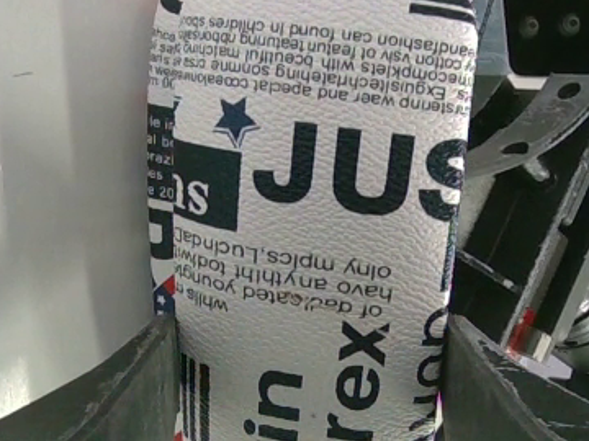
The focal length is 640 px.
### What's the range from the camera to the point at (499, 134)?
[A] 435 mm [B] 214 mm [C] 622 mm [D] 305 mm
[B]

### How far from the camera would you say the point at (499, 25) is?
[A] 350 mm [B] 3173 mm [C] 730 mm [D] 1521 mm
[A]

### What's the camera's distance to the point at (324, 399)?
[A] 283 mm [B] 135 mm [C] 592 mm
[B]

### Can you tell how far the point at (167, 111) is from the camera?
[A] 138 mm [B] 64 mm
[A]

### I want to know how far the point at (429, 144) is from the camera.
[A] 57 mm [B] 268 mm [C] 123 mm
[C]

### What's the camera depth reading for the point at (475, 343)?
[A] 510 mm [B] 198 mm [C] 124 mm [D] 318 mm
[C]

